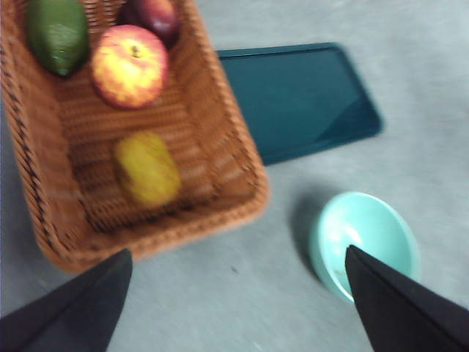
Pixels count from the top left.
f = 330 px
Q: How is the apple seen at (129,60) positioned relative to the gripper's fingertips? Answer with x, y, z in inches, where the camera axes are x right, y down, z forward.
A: [-3.9, -5.2, 6.8]
